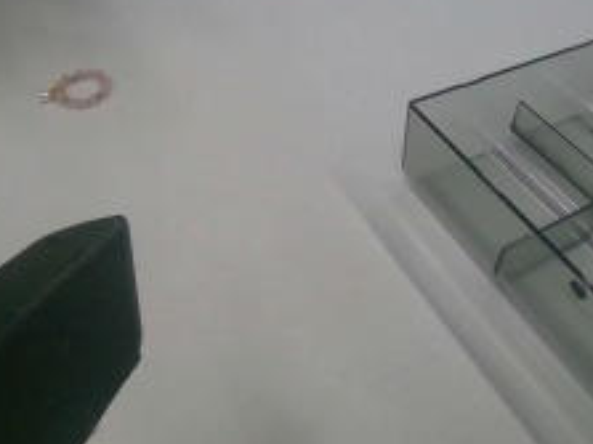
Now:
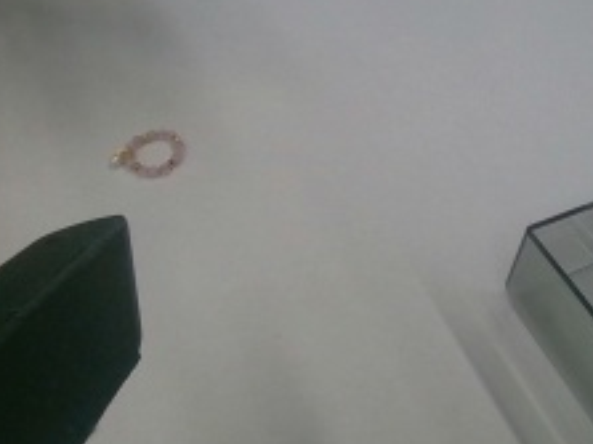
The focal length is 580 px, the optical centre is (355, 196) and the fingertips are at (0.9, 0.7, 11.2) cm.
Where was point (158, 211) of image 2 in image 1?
[88, 135]
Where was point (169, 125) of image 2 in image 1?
[96, 65]
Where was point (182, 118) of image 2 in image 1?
[108, 60]
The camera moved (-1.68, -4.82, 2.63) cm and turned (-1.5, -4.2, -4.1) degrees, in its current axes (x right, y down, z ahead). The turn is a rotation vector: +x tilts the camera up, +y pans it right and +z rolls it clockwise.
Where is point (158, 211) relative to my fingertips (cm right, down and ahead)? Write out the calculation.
Same point in image 1: (88, 135)
Lens distortion: small
With the camera's turn undone = (88, 135) rotated by (1.5, 4.2, 4.1) degrees = (142, 105)
Disparity in y = 105 − 211 = -106 px
Pixels from centre = 105 − 196 = -91 px
Depth = (focal length × move down − pixels from centre × move ahead) / disparity = (580 × (-4.82) − (-91) × 2.63) / (-106) = (-2795.6 − (-239.33)) / (-106) = -2556.27 / (-106) = 24.1 cm
Right of the camera = (x − centre x) × depth / focal length = (158 − 355) × 24.1 / 580 = -8.2 cm
Down from the camera = (y − centre y) × depth / focal length = (211 − 196) × 24.1 / 580 = 0.6 cm
From the fingertips = (right, down, depth) − fingertips = (-8.2, 0.6, 24.1) − (0.9, 0.7, 11.2) = (-9.1, -0.1, 12.9) cm
Would closing now pinch that exact spot? no
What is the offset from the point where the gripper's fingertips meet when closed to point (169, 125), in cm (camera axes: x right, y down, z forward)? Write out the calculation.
Same point in image 1: (96, 65)
Lens distortion: small
With the camera's turn undone = (96, 65) rotated by (1.5, 4.2, 4.1) degrees = (154, 37)
Disparity in y = 37 − 125 = -88 px
Pixels from centre = 37 − 196 = -159 px
Depth = (focal length × move down − pixels from centre × move ahead) / disparity = (580 × (-4.82) − (-159) × 2.63) / (-88) = (-2795.6 − (-418.17)) / (-88) = -2377.43 / (-88) = 27.0 cm
Right of the camera = (x − centre x) × depth / focal length = (169 − 355) × 27.0 / 580 = -8.7 cm
Down from the camera = (y − centre y) × depth / focal length = (125 − 196) × 27.0 / 580 = -3.3 cm
From the fingertips = (right, down, depth) − fingertips = (-8.7, -3.3, 27.0) − (0.9, 0.7, 11.2) = (-9.6, -4.0, 15.8) cm
Would closing now pinch that exact spot? no
